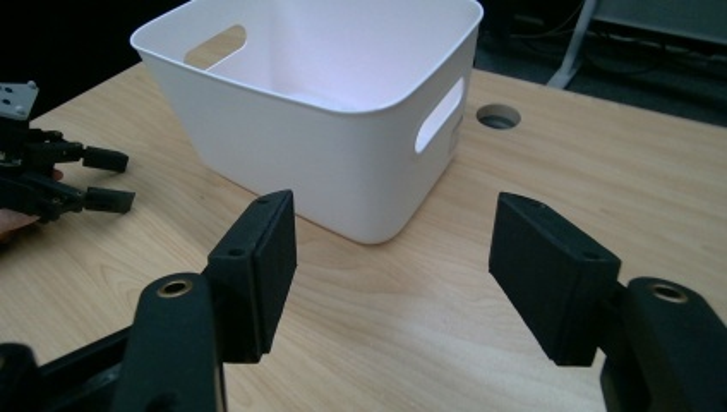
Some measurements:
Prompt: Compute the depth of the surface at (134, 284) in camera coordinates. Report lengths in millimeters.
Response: 324mm

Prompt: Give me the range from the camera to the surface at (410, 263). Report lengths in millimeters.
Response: 313mm

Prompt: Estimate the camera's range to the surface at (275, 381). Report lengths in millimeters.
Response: 261mm

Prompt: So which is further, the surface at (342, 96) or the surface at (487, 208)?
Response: the surface at (342, 96)

